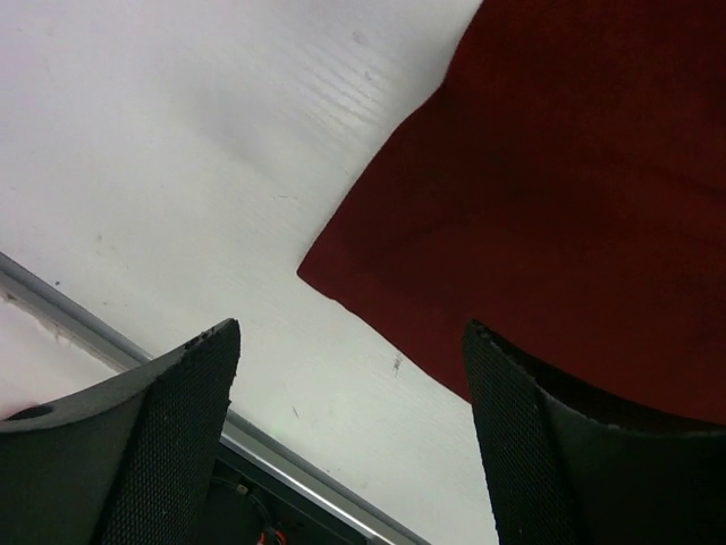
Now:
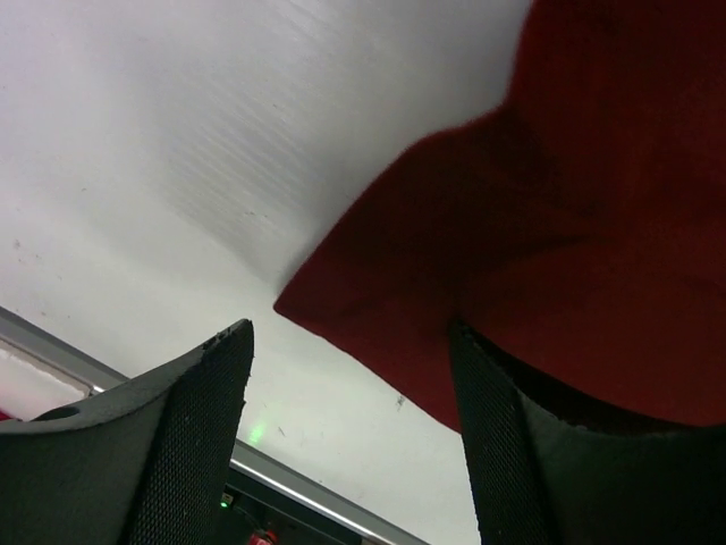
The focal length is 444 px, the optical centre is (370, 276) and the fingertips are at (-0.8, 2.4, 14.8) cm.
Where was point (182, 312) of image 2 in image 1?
[219, 287]
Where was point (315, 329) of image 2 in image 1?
[327, 291]
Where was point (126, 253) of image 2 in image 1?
[182, 239]
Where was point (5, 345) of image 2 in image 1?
[68, 333]
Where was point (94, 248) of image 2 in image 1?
[159, 236]
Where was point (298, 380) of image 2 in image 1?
[312, 351]
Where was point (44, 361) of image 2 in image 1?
[96, 347]
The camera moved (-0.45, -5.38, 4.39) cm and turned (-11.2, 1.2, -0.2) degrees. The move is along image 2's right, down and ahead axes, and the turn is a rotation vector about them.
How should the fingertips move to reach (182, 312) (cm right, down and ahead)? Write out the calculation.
Match in image 1: (219, 287)
Lens distortion: small
With the camera's turn undone = (219, 287) rotated by (11.2, -1.2, 0.2) degrees = (206, 199)
Parallax in y = 199 − 312 = -113 px
Pixels from centre = 199 − 276 = -77 px
Depth = (focal length × move down − pixels from centre × move ahead) / parallax = (444 × (-5.38) − (-77) × 4.39) / (-113) = (-2388.72 − (-338.03)) / (-113) = -2050.69 / (-113) = 18.1 cm
Right of the camera = (x − centre x) × depth / focal length = (182 − 370) × 18.1 / 444 = -7.7 cm
Down from the camera = (y − centre y) × depth / focal length = (312 − 276) × 18.1 / 444 = 1.5 cm
From the fingertips = (right, down, depth) − fingertips = (-7.7, 1.5, 18.1) − (-0.8, 2.4, 14.8) = (-6.9, -0.9, 3.3) cm
Between the fingers? no
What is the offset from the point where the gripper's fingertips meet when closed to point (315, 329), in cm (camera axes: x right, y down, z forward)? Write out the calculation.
Match in image 1: (327, 291)
Lens distortion: small
With the camera's turn undone = (327, 291) rotated by (11.2, -1.2, 0.2) degrees = (317, 203)
Parallax in y = 203 − 329 = -126 px
Pixels from centre = 203 − 276 = -73 px
Depth = (focal length × move down − pixels from centre × move ahead) / parallax = (444 × (-5.38) − (-73) × 4.39) / (-126) = (-2388.72 − (-320.47)) / (-126) = -2068.25 / (-126) = 16.4 cm
Right of the camera = (x − centre x) × depth / focal length = (315 − 370) × 16.4 / 444 = -2.0 cm
Down from the camera = (y − centre y) × depth / focal length = (329 − 276) × 16.4 / 444 = 2.0 cm
From the fingertips = (right, down, depth) − fingertips = (-2.0, 2.0, 16.4) − (-0.8, 2.4, 14.8) = (-1.2, -0.4, 1.6) cm
Between the fingers? maybe
